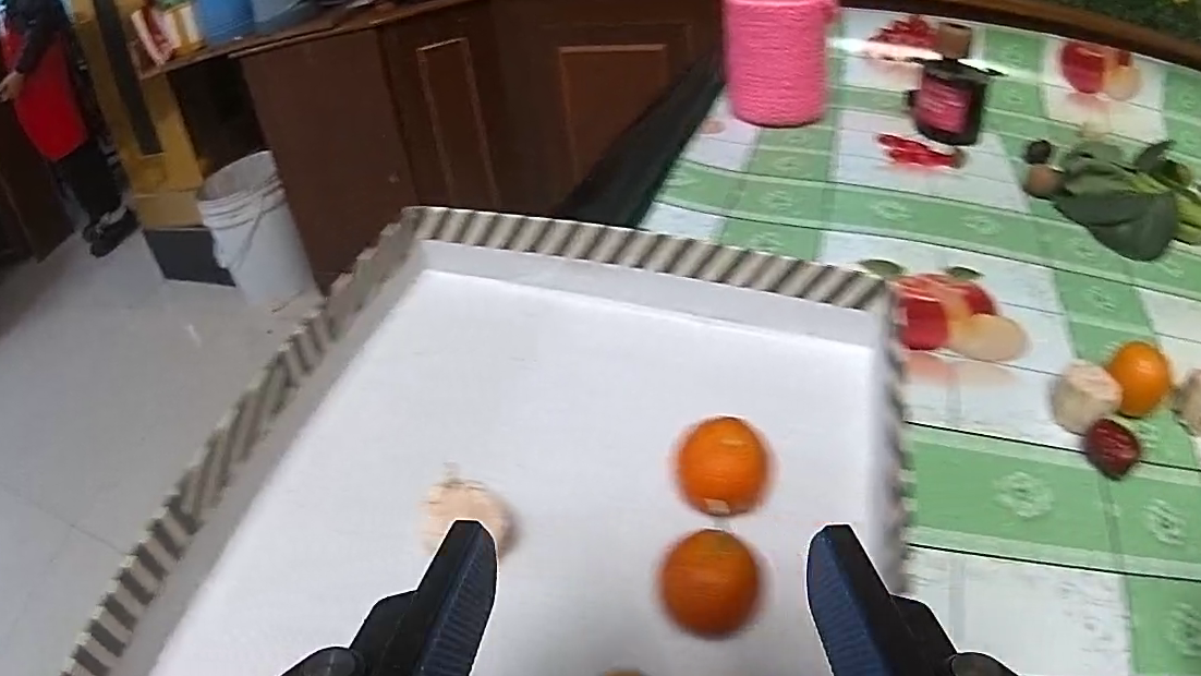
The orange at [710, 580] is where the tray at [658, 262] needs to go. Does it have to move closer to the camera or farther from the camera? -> closer
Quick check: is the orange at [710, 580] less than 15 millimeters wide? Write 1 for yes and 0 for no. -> 0
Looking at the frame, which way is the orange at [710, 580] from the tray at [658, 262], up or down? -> down
